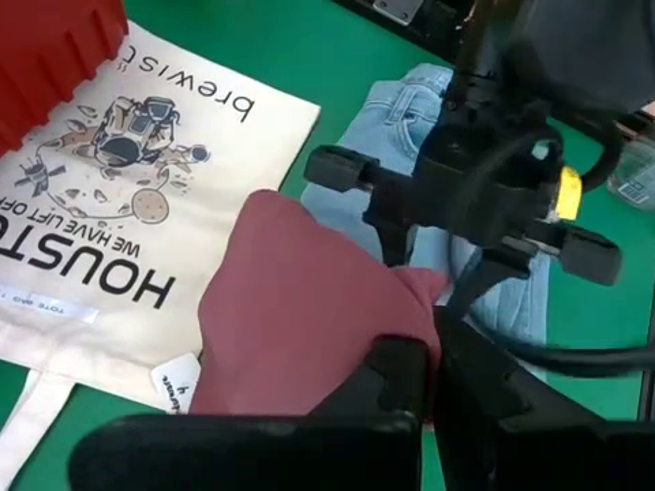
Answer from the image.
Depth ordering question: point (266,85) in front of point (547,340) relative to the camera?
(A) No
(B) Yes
(A) No
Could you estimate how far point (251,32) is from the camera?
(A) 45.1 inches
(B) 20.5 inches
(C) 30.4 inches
(B) 20.5 inches
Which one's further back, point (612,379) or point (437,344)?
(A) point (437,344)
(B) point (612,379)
(B) point (612,379)
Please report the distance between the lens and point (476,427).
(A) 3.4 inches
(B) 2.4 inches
(B) 2.4 inches
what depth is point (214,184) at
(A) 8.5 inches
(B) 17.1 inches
(B) 17.1 inches
